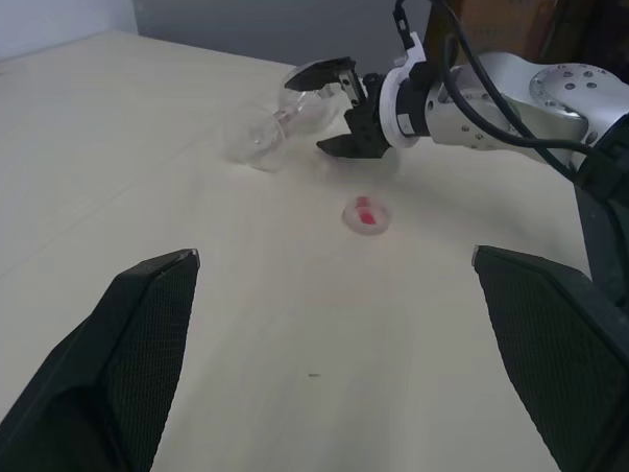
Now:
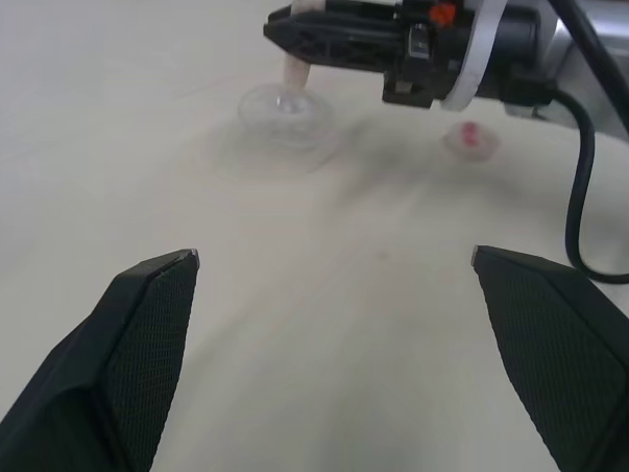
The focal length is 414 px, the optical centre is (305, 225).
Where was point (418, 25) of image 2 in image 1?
moved
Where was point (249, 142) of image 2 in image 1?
hidden
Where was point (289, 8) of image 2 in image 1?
moved
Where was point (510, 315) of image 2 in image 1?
on the gripper
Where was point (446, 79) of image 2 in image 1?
moved
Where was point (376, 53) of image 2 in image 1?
moved
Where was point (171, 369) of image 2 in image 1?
on the gripper
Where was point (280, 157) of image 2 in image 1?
hidden
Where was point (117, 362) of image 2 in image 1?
on the gripper
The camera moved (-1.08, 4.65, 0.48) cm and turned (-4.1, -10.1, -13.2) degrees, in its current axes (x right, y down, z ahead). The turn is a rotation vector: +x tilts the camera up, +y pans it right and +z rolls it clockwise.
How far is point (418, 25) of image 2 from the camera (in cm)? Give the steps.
Same point in image 1: it moved, so can't triangulate
Estimated depth ≈ 19.5 cm
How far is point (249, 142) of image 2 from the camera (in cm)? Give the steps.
Same point in image 1: hidden, so can't triangulate
Estimated depth ≈ 30.4 cm
